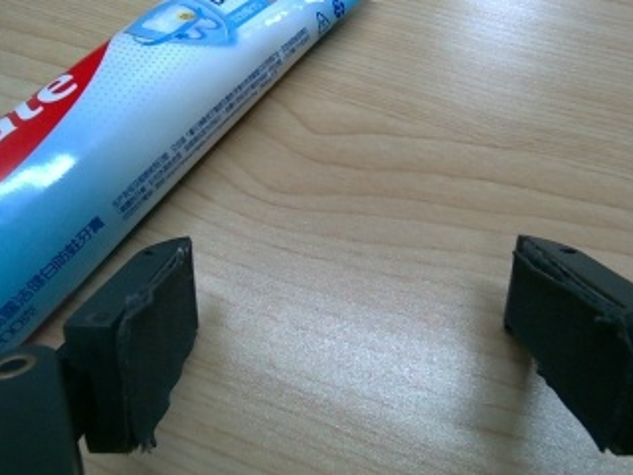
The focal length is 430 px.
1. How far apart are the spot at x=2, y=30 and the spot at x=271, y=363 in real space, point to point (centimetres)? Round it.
The spot at x=271, y=363 lies at a distance from the spot at x=2, y=30 of about 17 cm.
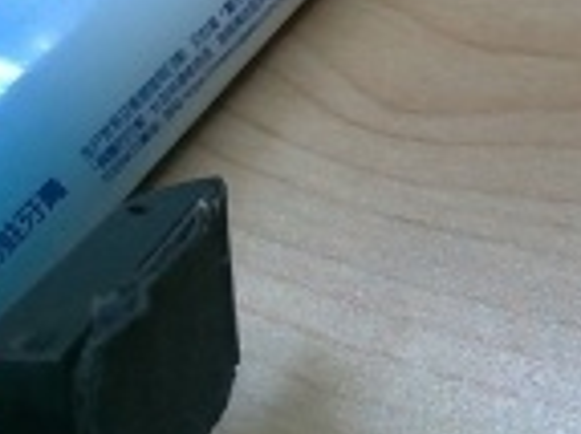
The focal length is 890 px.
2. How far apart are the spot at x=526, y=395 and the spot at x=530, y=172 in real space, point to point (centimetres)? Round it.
The spot at x=530, y=172 lies at a distance from the spot at x=526, y=395 of about 3 cm.
